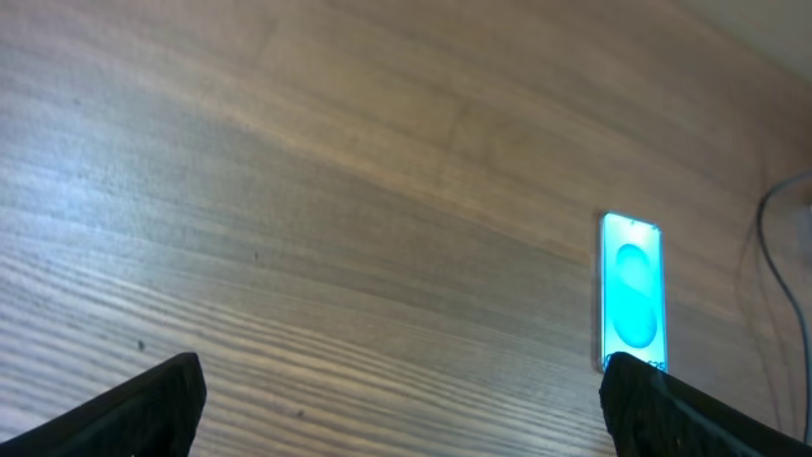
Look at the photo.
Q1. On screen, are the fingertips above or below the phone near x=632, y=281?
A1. below

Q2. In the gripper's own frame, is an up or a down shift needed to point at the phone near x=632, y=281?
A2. down

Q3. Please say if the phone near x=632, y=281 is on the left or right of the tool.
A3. right

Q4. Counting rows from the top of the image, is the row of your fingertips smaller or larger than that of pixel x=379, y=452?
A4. smaller

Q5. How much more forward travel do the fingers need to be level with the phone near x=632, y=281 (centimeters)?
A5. 24.5

